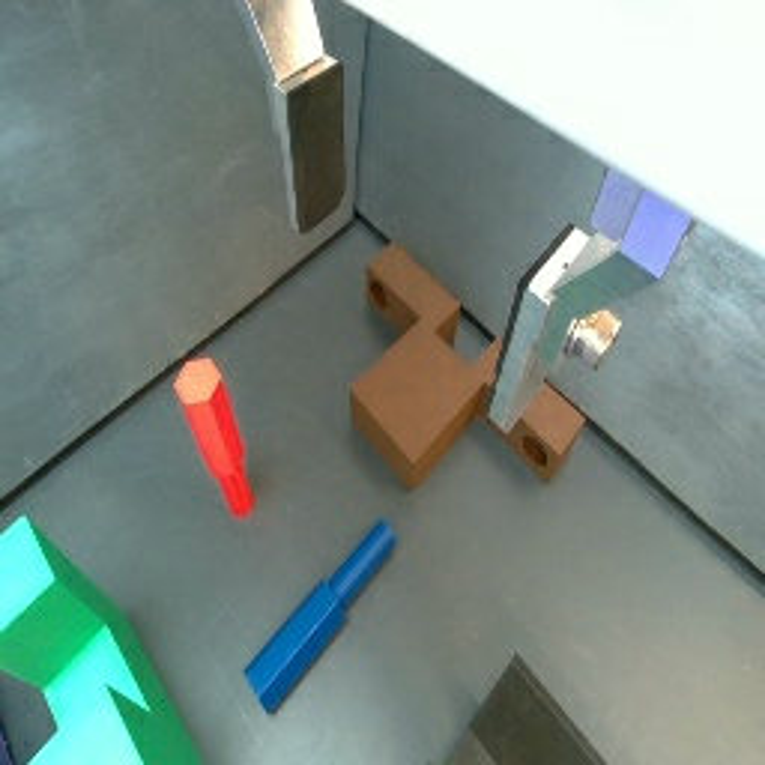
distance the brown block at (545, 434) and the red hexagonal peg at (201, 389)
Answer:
around 205 mm
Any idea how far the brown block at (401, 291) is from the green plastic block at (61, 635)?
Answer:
around 257 mm
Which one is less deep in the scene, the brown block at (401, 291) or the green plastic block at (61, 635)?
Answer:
the green plastic block
